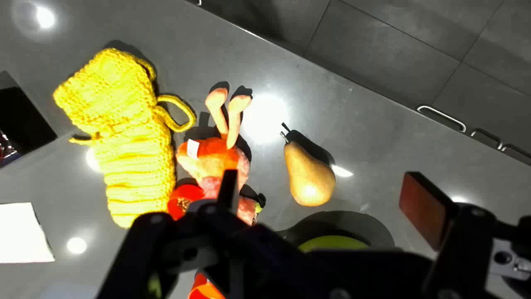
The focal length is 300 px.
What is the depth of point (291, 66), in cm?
42.7
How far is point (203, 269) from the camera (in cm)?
11.5
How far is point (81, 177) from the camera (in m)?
0.509
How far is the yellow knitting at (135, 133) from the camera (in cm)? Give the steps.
True size ≈ 22.6 cm
Edges: (93, 57), (169, 195)
Size in the image = √((169 - 93)² + (195 - 57)²) = 158 px
Distance from the camera = focal length × true size / size in the image = 300 × 22.6 / 158 = 42.9 cm
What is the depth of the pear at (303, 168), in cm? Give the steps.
True size ≈ 5.6 cm
Edges: (288, 171), (326, 165)
Size in the image = √((326 - 288)² + (171 - 165)²) = 38 px
Distance from the camera = focal length × true size / size in the image = 300 × 5.6 / 38 = 44.2 cm
